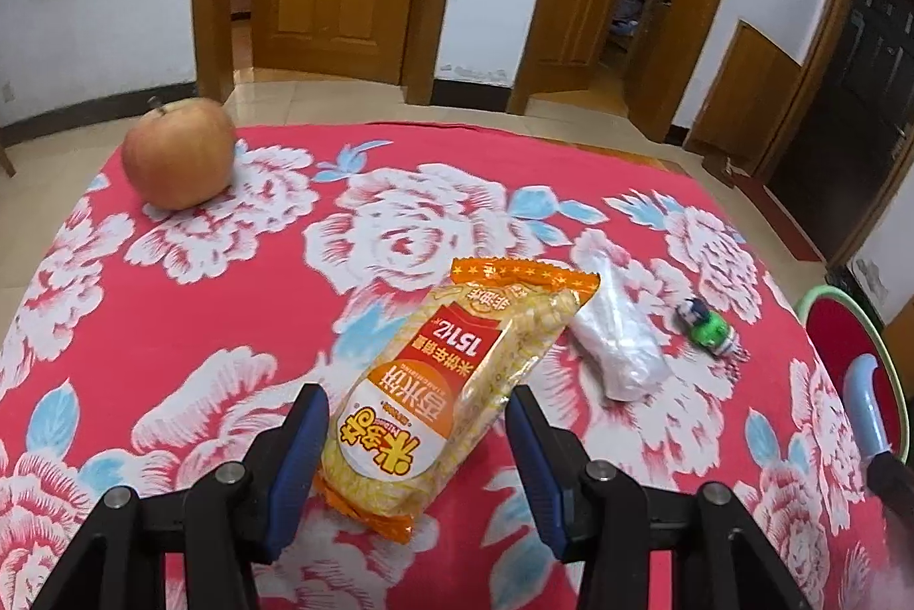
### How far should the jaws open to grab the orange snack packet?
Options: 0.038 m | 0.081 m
0.038 m

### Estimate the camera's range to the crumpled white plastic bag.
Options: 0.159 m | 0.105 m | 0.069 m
0.159 m

